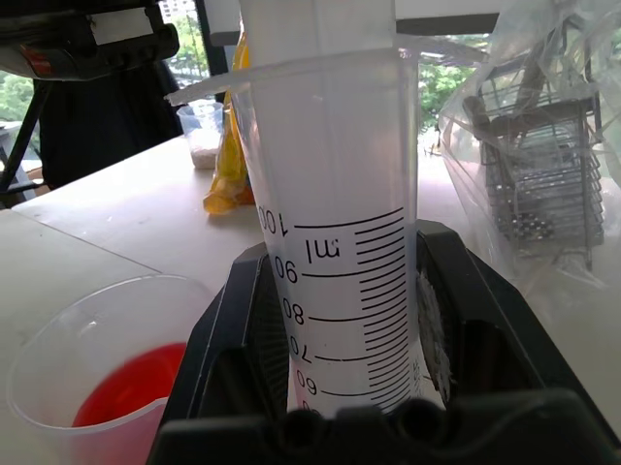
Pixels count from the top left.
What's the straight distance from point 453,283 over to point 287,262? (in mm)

It's about 32 mm.

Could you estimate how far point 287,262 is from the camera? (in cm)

The depth is 7.9 cm.

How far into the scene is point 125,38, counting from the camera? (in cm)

That's 10.7 cm.

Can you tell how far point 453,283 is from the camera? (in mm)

I'd estimate 66 mm.

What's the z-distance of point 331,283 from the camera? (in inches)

Looks like 3.0 in.

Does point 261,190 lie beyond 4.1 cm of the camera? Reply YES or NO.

YES

